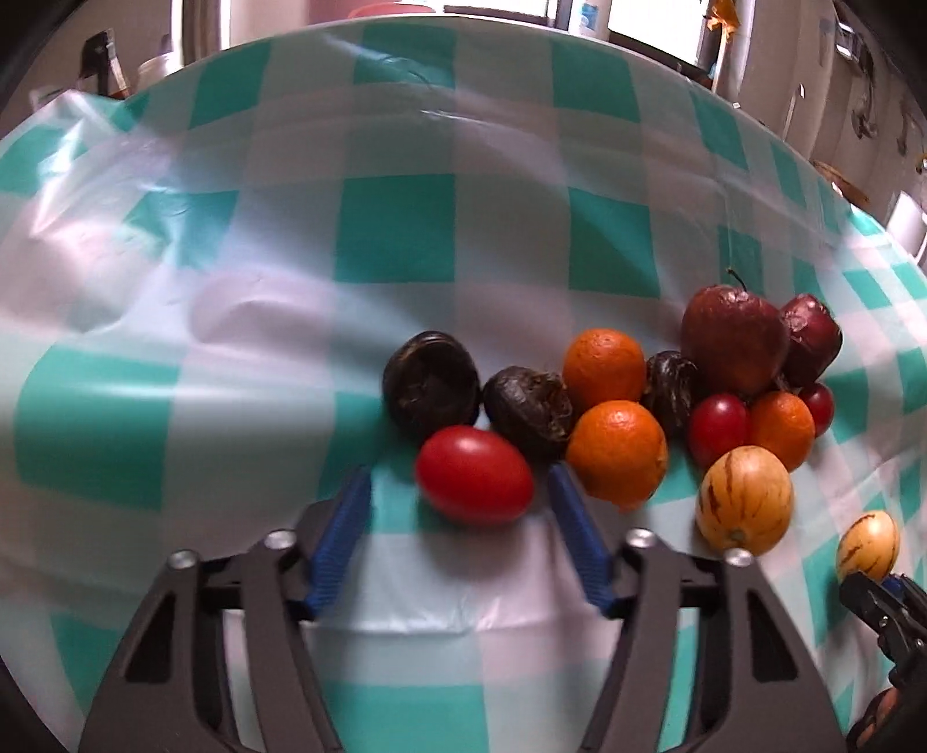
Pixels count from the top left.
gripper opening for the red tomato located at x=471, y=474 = 4.0 centimetres
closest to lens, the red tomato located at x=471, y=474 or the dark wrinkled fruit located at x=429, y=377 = The red tomato
